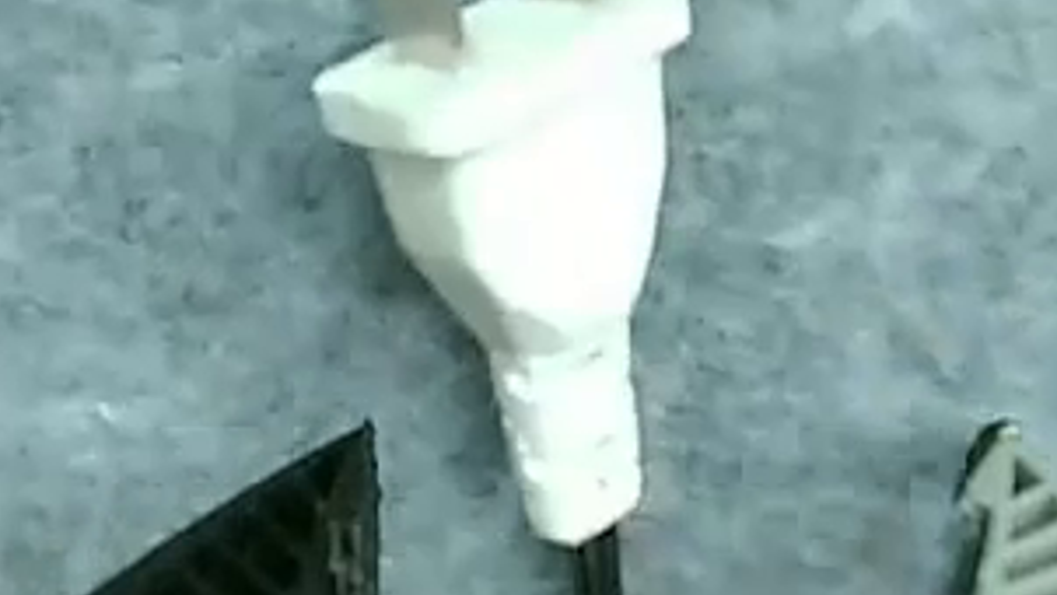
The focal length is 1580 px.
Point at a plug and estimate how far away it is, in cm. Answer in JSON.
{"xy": [516, 169], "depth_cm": 10.0}
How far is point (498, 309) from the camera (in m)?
0.106
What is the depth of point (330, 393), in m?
0.123
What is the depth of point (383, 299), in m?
0.120
